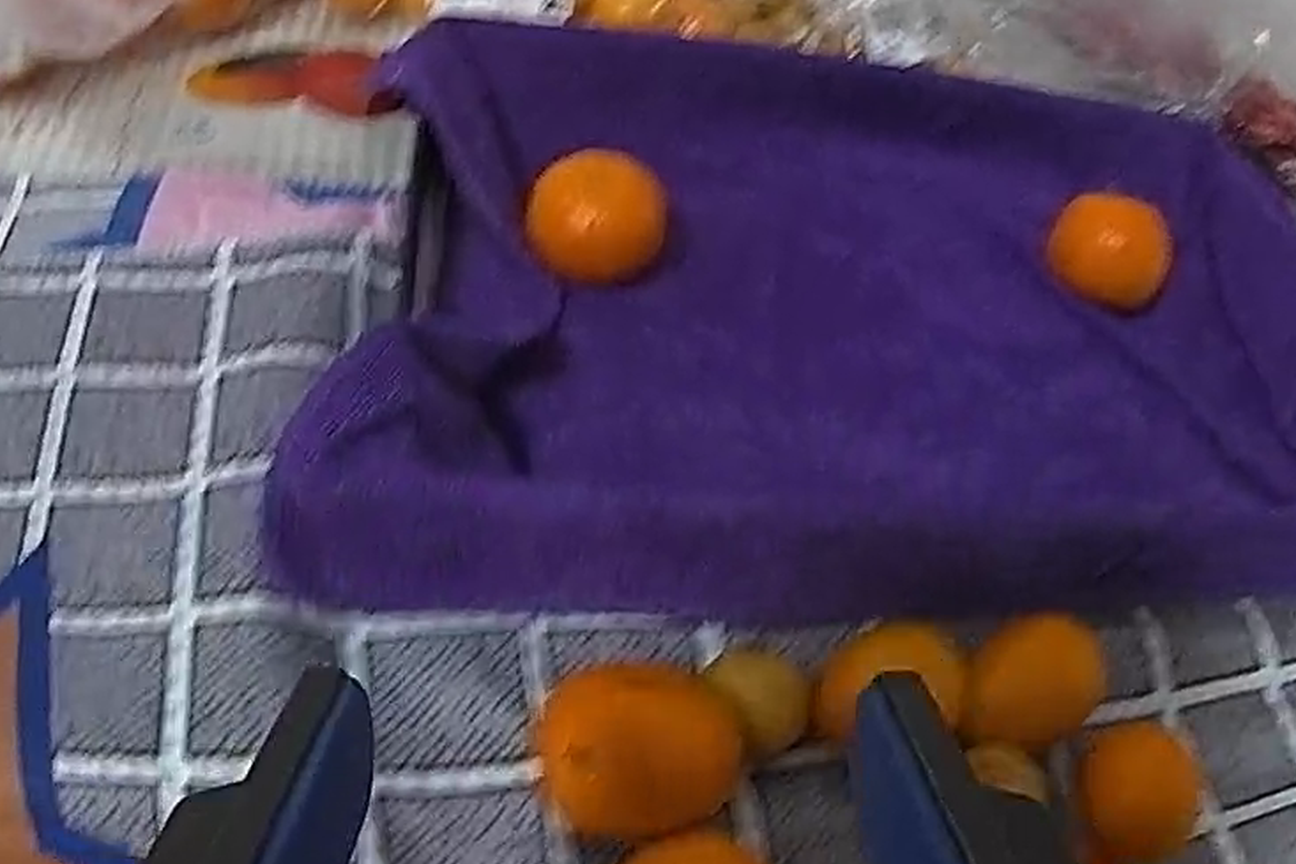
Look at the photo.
**For a person standing where the camera is and facing the same way, which hand, left or right, is farther from the purple towel near (851, 398)?**
left

**Would you need to add to the purple towel near (851, 398)'s x-coordinate to reach the centre's x?**
no

